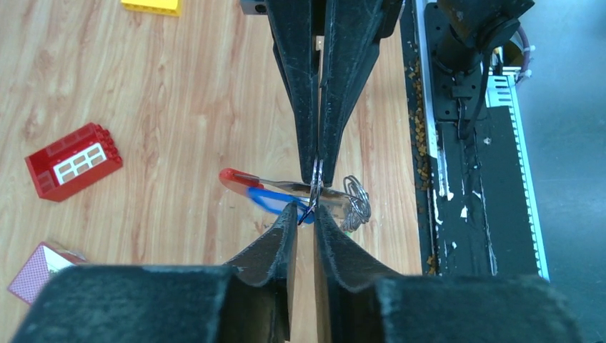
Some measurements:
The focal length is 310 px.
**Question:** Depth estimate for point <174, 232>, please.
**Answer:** 403 mm

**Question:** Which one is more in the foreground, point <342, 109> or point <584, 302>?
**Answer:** Point <342, 109>

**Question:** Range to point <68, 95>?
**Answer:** 466 mm

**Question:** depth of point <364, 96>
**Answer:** 445 mm

